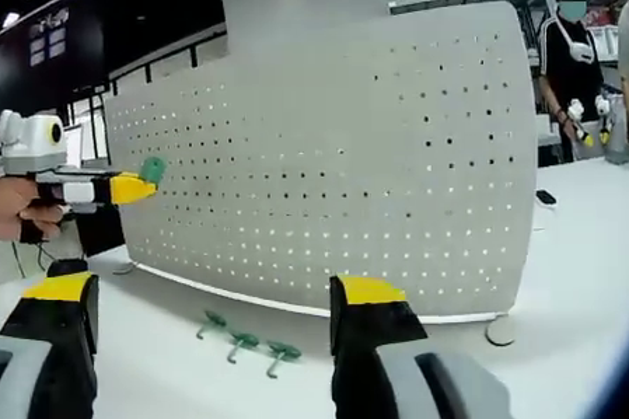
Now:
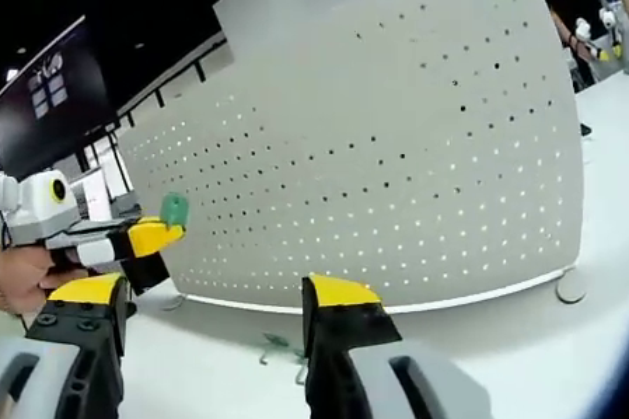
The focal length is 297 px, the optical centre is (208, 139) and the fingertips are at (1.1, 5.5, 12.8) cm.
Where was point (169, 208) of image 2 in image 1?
[148, 168]
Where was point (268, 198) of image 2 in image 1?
[234, 185]
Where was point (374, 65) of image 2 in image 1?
[358, 87]
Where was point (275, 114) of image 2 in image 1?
[258, 108]
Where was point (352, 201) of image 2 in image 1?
[310, 203]
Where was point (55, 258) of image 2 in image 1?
[41, 191]
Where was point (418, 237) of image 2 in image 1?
[363, 249]
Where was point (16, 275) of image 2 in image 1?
[0, 201]
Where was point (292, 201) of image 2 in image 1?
[256, 192]
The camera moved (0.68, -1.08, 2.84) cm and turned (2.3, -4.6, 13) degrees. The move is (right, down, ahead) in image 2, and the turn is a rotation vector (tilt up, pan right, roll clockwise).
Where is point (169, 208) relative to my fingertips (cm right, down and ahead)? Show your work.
Same point in image 1: (148, 168)
Lens distortion: small
Corrected for the turn = (148, 168) rotated by (-2.3, 4.6, -13) degrees = (181, 190)
Parallax in y = 190 − 208 = -18 px
Pixels from centre = 190 − 139 = 51 px
Depth = (focal length × move down − pixels from centre × move ahead) ÷ parallax = (297 × (-1.08) − 51 × 2.84) ÷ (-18) = (-320.76 − 144.84) ÷ (-18) = -465.6 ÷ (-18) = 25.9 cm
Right of the camera ≈ -3.5 cm
Down from the camera ≈ 6.2 cm
Offset = (right, down, depth) − fingertips = (-3.5, 6.2, 25.9) − (1.1, 5.5, 12.8) = (-4.6, 0.7, 13.1) cm
Between the fingers? no
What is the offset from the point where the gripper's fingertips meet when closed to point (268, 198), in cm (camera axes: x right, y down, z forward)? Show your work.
Same point in image 1: (234, 185)
Lens distortion: too large to triangulate
Depth by eye ≈ 38.0 cm
Right of the camera ≈ 7.8 cm
Down from the camera ≈ 7.7 cm
Offset = (right, down, depth) − fingertips = (7.8, 7.7, 38.0) − (1.1, 5.5, 12.8) = (6.7, 2.2, 25.2) cm
Between the fingers? no
